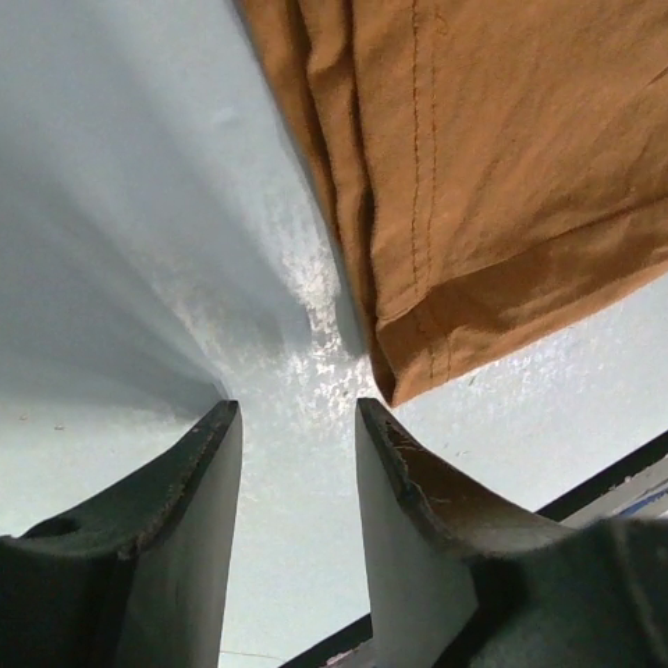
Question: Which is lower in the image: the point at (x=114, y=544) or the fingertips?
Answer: The point at (x=114, y=544)

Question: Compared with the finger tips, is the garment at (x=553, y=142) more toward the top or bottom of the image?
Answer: Top

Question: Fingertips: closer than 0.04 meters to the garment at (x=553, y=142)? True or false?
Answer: False

